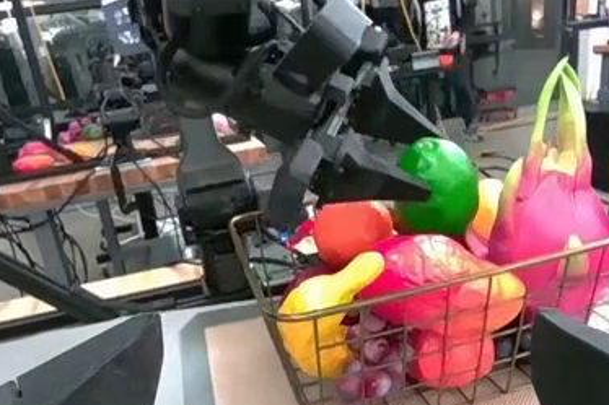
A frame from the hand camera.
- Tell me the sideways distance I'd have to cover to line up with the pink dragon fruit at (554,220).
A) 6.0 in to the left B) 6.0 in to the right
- B
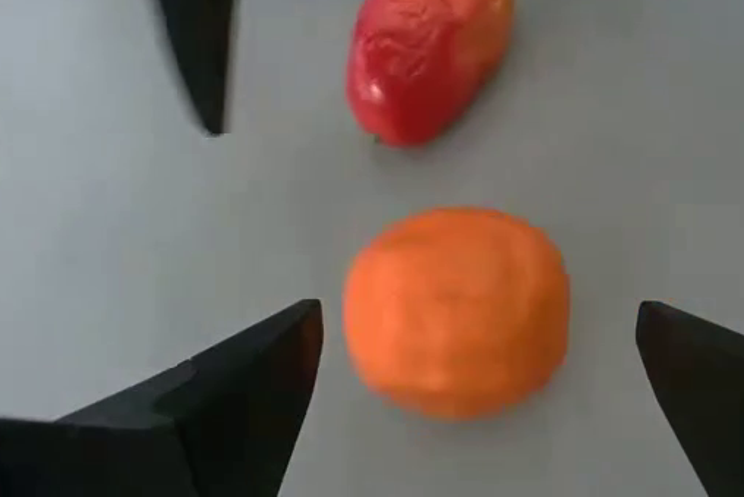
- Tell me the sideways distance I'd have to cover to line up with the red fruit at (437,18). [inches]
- 0.4 in to the left
